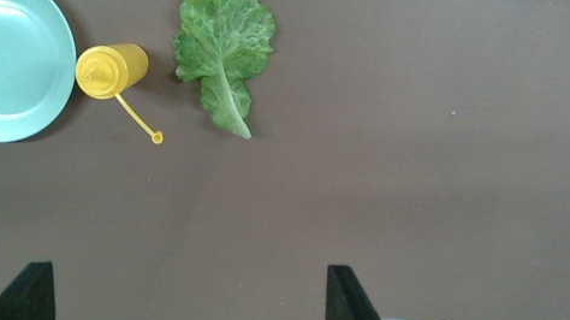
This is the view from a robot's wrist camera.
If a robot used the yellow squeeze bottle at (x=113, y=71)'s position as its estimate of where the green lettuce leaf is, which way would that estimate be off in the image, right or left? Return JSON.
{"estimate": "left"}

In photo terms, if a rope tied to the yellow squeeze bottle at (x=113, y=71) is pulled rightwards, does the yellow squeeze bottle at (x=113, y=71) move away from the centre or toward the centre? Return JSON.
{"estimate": "toward the centre"}

